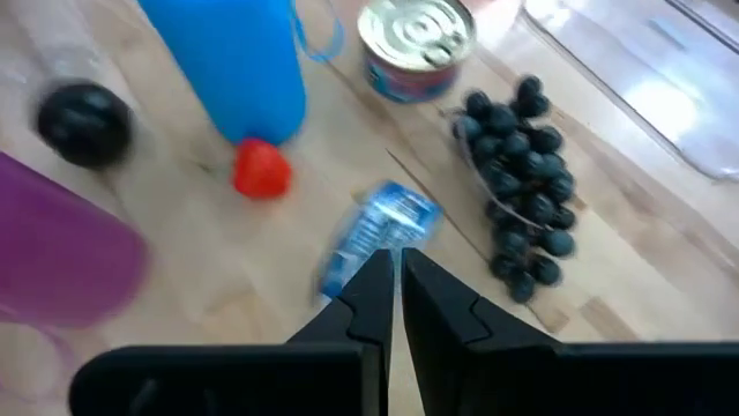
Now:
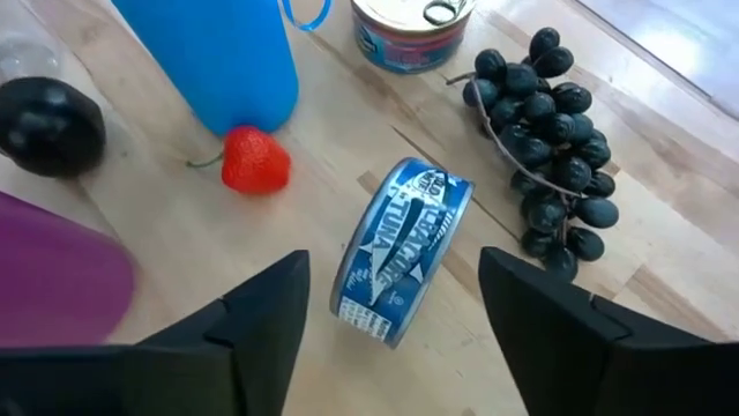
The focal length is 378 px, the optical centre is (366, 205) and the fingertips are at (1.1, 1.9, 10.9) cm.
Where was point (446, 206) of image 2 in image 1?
[418, 227]
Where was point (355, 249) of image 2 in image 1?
[335, 253]
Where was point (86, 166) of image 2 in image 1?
[113, 161]
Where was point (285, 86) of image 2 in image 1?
[292, 104]
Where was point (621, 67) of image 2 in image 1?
[601, 115]
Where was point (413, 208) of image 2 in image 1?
[389, 226]
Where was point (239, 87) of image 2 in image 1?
[254, 105]
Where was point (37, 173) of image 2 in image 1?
[72, 163]
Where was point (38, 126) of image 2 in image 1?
[80, 124]
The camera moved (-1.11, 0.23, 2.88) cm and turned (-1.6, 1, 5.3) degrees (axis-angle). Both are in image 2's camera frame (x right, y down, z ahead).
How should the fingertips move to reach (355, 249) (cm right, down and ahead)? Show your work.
Same point in image 1: (335, 253)
Lens distortion: small
Corrected for the turn = (335, 253) rotated by (1.6, -1, -5.3) degrees = (333, 245)
Shift in x = 333 - 355 = -22 px
Pixels from centre = 333 - 366 = -33 px
Depth = (focal length * move right - pixels from centre * move ahead) / shift = (378 * (-1.11) - (-33) * 2.88) / (-22) = (-419.58 - (-95.04)) / (-22) = -324.54 / (-22) = 14.8 cm
Right of the camera = (x - centre x) * depth / focal length = (355 - 366) * 14.8 / 378 = -0.4 cm
Down from the camera = (y - centre y) * depth / focal length = (249 - 205) * 14.8 / 378 = 1.7 cm
Offset = (right, down, depth) - fingertips = (-0.4, 1.7, 14.8) - (1.1, 1.9, 10.9) = (-1.5, -0.2, 3.9) cm
Between the fingers? no
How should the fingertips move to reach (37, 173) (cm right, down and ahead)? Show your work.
Same point in image 1: (72, 163)
Lens distortion: small
Corrected for the turn = (72, 163) rotated by (1.6, -1, -5.3) degrees = (57, 180)
Shift in x = 57 - 37 = 20 px
Pixels from centre = 57 - 366 = -309 px
Depth = (focal length * move right - pixels from centre * move ahead) / shift = (378 * (-1.11) - (-309) * 2.88) / 20 = (-419.58 - (-889.92)) / 20 = 470.34 / 20 = 23.5 cm
Right of the camera ~ -20.8 cm
Down from the camera ~ -2.0 cm
Offset = (right, down, depth) - fingertips = (-20.8, -2.0, 23.5) - (1.1, 1.9, 10.9) = (-21.9, -3.9, 12.6) cm
Between the fingers? no
